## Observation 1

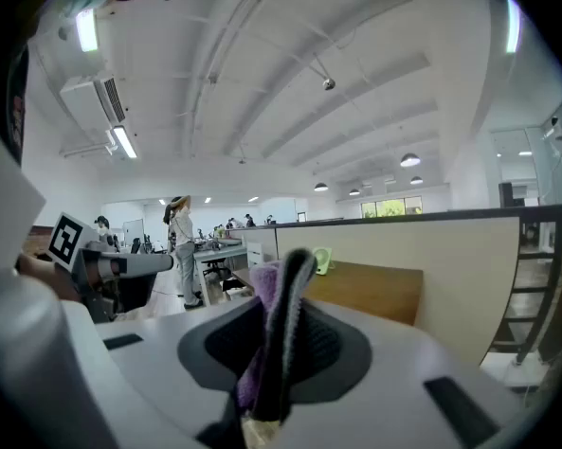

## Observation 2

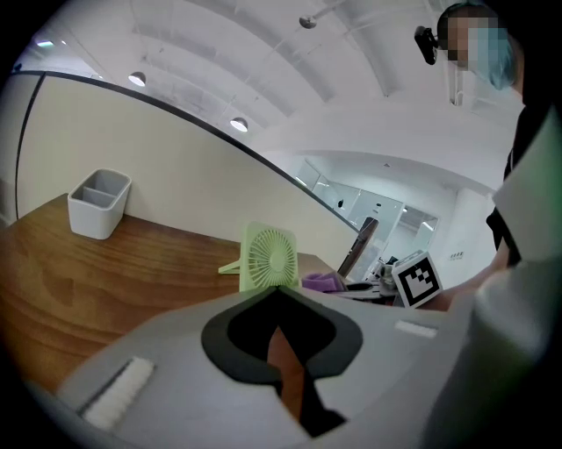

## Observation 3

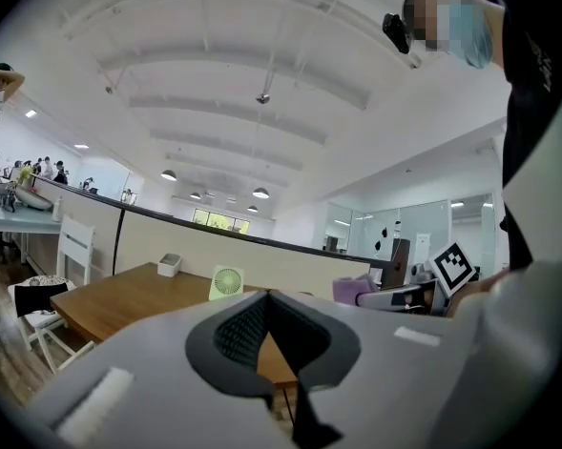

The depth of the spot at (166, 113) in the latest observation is 2.50 m.
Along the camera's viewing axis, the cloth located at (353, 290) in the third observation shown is 0.22 m out.
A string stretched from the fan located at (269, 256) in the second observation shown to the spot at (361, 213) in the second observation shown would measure 3.96 m.
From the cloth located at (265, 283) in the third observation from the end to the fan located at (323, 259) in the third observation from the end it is 0.75 m.
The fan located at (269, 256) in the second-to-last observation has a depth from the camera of 0.21 m.
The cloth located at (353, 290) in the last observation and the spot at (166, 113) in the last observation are 4.92 m apart.
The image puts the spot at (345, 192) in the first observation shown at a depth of 6.00 m.
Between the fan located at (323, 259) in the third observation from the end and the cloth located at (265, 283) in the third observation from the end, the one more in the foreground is the cloth.
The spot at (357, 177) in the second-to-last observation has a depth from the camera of 3.40 m.
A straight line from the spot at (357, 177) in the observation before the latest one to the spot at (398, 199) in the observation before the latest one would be 1.28 m long.
